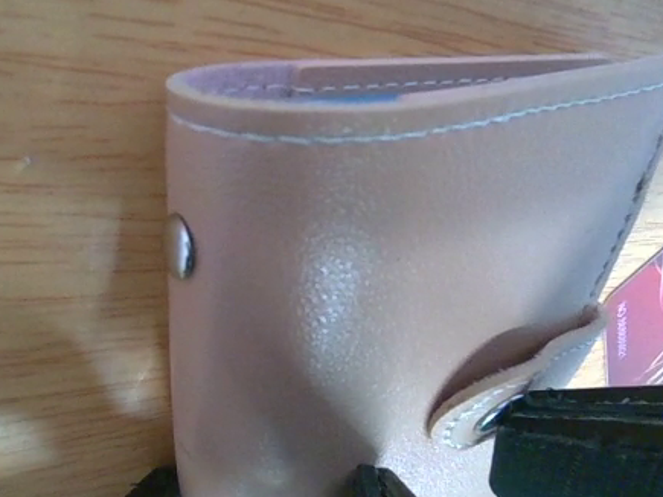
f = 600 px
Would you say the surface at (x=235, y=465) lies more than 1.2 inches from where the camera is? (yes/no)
Yes
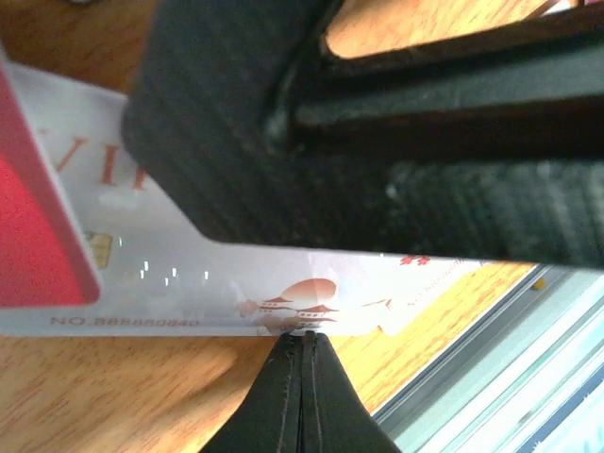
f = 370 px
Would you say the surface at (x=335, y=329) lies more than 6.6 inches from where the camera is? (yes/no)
No
